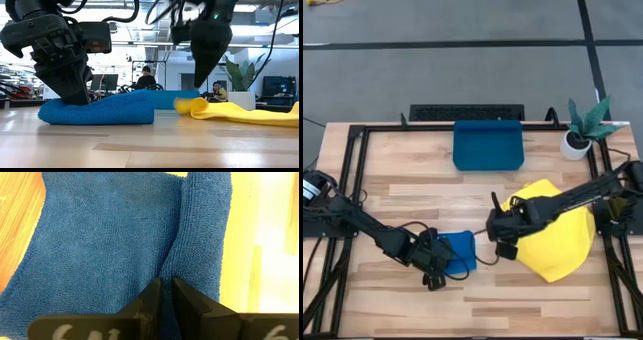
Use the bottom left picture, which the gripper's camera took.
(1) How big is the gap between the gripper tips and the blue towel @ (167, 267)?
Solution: 0.014m
